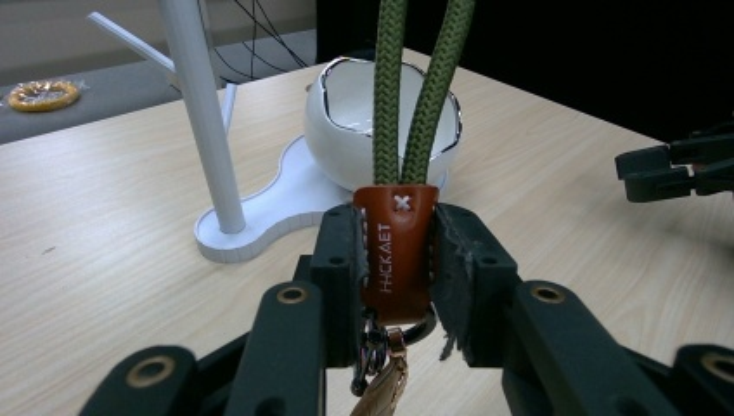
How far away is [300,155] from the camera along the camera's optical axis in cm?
38.5

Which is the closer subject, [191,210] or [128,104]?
[191,210]

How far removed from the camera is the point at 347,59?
0.997 ft

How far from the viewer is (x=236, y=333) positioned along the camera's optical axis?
9.50 inches

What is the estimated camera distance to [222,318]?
0.249m

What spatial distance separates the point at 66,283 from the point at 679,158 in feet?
1.639

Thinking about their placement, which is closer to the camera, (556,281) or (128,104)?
(556,281)

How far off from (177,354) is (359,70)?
298 millimetres

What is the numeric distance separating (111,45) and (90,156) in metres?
1.230

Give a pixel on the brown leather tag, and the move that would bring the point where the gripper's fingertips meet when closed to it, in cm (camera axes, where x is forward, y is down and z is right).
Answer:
[397,248], offset (-2.0, 0.3, -0.2)

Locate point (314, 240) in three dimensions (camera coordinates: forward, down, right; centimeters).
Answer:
(31.1, 2.6, -4.4)

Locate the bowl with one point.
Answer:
[347,122]

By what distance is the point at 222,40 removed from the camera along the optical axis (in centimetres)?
157.1

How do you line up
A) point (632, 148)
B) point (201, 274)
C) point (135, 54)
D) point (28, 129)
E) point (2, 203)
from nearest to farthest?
point (201, 274) → point (2, 203) → point (632, 148) → point (135, 54) → point (28, 129)

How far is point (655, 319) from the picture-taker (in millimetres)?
271

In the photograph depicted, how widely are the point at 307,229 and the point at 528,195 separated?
0.737 feet

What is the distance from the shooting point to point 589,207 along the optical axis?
368 mm

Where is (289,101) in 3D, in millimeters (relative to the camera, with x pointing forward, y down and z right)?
(510, -145, -105)

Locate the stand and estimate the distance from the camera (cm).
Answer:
[203, 111], 22.6 cm

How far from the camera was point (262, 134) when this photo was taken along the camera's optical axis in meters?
0.439
